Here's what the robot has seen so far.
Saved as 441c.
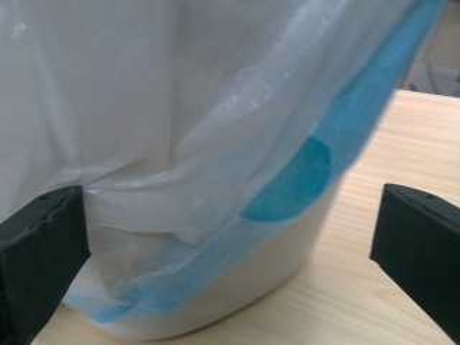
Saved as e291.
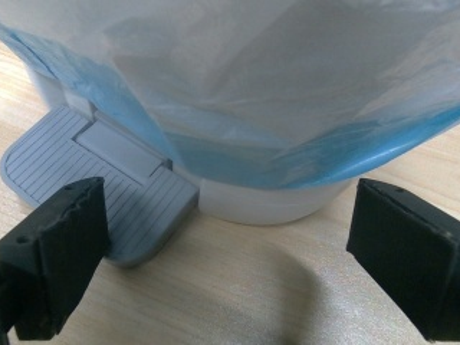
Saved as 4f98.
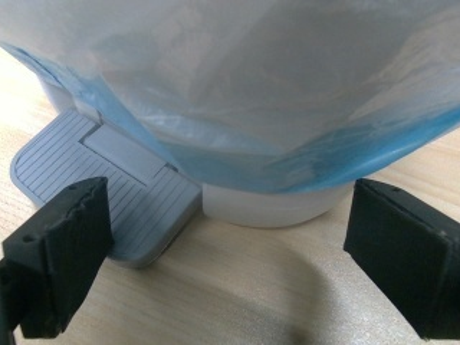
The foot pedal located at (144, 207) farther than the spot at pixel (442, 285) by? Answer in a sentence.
The foot pedal located at (144, 207) sits 25 mm further back.
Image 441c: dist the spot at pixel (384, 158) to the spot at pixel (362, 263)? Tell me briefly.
Just about 139 mm.
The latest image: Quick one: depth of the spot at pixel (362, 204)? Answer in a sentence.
It's about 89 mm away.
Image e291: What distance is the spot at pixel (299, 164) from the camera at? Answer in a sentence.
Its depth is about 80 mm.
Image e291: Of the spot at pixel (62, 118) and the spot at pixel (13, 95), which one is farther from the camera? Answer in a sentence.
The spot at pixel (13, 95) is farther.
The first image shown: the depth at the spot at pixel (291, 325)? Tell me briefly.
About 193 mm from the camera.
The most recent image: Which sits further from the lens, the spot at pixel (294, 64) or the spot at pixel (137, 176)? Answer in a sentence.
That would be the spot at pixel (137, 176).
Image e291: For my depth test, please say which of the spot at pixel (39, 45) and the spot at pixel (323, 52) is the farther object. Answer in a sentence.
The spot at pixel (39, 45) is farther.
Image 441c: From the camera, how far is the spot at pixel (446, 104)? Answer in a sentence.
The depth is 422 mm.
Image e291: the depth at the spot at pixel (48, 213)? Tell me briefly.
65 mm.
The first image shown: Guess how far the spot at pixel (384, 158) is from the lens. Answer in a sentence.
The depth is 328 mm.
